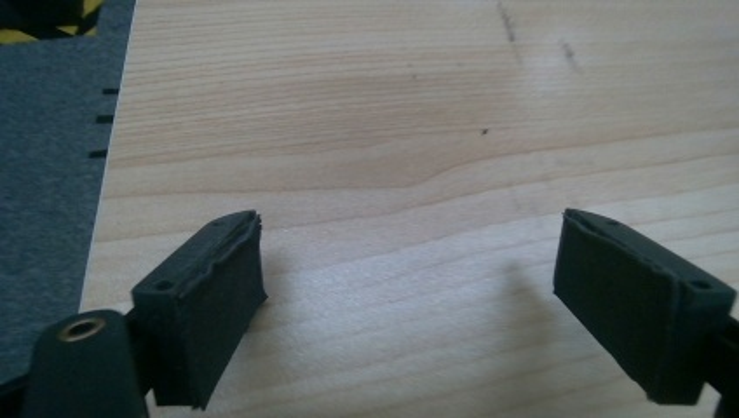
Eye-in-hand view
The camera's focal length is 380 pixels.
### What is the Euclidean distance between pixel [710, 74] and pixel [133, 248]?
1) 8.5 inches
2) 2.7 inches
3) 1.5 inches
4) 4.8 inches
1

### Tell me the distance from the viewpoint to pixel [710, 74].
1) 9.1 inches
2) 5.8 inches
2

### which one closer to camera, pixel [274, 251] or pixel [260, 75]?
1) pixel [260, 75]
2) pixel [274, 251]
2

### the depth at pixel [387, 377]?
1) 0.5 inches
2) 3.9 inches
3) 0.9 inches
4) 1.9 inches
2

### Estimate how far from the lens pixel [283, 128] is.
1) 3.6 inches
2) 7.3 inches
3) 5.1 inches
3

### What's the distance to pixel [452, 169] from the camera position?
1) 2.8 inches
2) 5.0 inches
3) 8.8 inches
2

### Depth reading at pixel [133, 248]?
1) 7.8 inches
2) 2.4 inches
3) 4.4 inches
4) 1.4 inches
3

